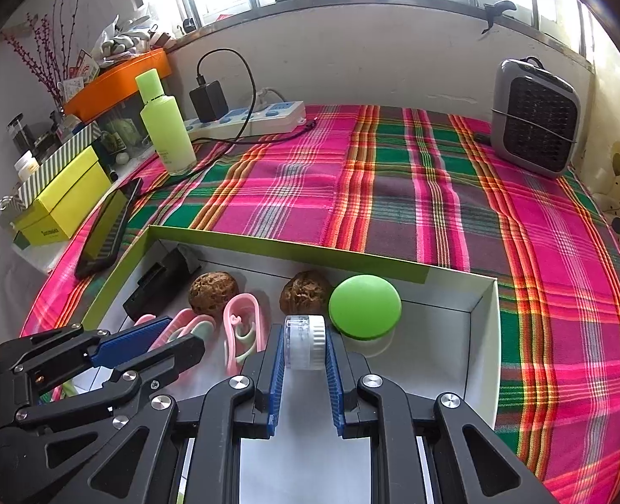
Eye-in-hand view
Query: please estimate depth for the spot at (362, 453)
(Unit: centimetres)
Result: Estimated at 9.3 cm.
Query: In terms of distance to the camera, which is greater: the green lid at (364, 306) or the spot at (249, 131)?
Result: The spot at (249, 131), it's more distant.
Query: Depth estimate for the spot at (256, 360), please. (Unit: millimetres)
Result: Looks like 89 mm.
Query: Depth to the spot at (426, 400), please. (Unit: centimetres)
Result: That's 6.9 cm.
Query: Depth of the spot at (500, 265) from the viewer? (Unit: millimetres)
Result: Approximately 148 mm.
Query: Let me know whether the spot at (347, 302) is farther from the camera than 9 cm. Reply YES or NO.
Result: YES
